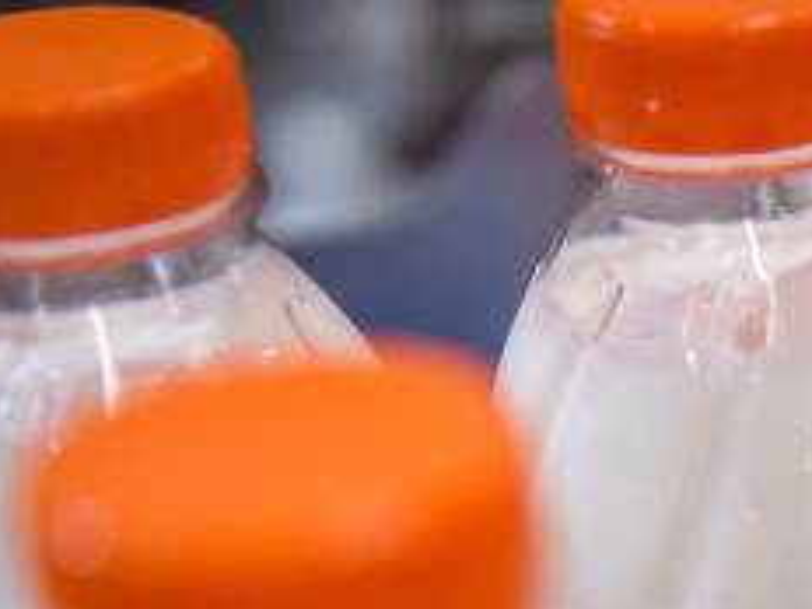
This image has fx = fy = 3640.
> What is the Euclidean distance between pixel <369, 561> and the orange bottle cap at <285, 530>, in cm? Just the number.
0.7
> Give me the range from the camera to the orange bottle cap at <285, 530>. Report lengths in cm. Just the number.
29.2
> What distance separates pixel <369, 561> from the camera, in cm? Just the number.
29.1
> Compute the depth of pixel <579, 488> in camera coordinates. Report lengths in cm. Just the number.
39.2
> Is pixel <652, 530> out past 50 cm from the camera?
No.
